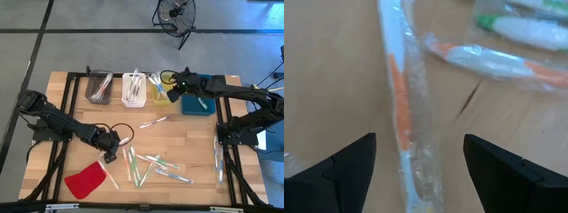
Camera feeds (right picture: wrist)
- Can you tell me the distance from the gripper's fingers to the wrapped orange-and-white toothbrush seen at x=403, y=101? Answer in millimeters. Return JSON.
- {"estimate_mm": 30}
